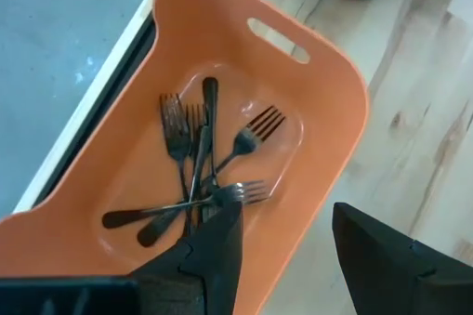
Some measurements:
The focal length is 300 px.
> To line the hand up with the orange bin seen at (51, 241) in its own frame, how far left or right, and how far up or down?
left by 0.186 m, down by 0.092 m
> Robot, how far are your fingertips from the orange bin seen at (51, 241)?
0.236 m
